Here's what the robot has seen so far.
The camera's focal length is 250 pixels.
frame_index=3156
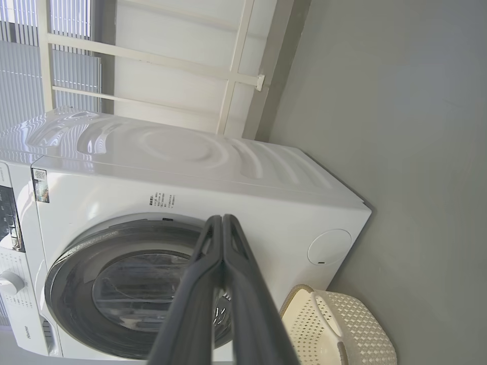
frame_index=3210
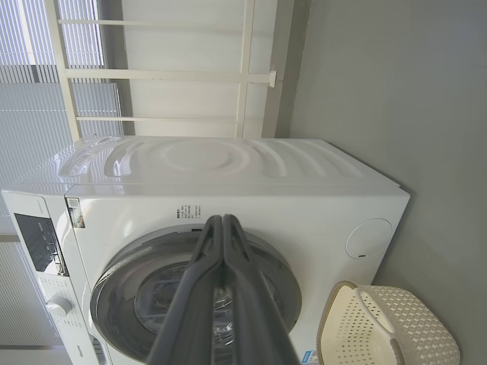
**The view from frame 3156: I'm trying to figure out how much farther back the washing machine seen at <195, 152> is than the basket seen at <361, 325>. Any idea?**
About 94 mm.

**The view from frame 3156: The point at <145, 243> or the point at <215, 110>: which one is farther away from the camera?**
The point at <215, 110>.

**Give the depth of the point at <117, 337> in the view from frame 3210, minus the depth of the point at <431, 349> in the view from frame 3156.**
102 mm.

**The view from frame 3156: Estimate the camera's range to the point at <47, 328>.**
About 536 mm.

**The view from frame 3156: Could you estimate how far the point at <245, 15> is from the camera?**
About 981 mm.

